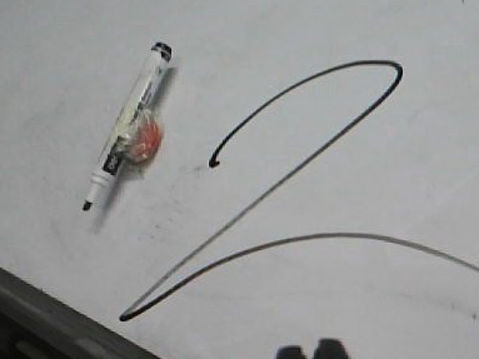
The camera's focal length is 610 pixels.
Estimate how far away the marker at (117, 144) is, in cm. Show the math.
Real span ≈ 13.3 cm
Edges: (89, 208), (164, 44)
Span in the image = sqrt((164 - 89)^2 + (208 - 44)^2) = 180 px
Distance from the camera = focal length * real span / span in the image = 610 * 13.3 / 180 = 45.1 cm
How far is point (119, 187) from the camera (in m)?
0.45
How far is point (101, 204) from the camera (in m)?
0.46
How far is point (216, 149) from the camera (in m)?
0.42
